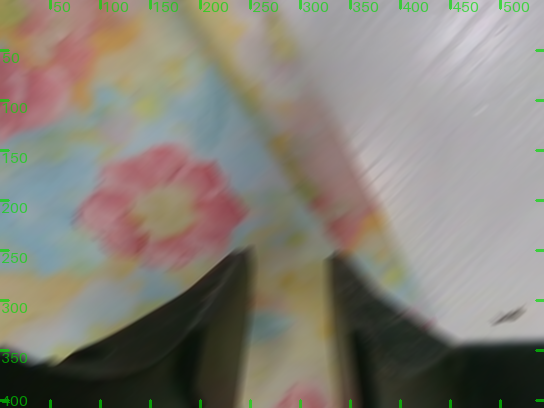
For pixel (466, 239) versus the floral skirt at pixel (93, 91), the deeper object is pixel (466, 239).
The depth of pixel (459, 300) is 0.196 m.
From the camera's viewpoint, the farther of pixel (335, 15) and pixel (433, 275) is pixel (433, 275).
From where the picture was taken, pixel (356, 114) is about 0.170 m away.
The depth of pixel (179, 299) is 0.105 m.
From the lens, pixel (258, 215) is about 0.176 m away.
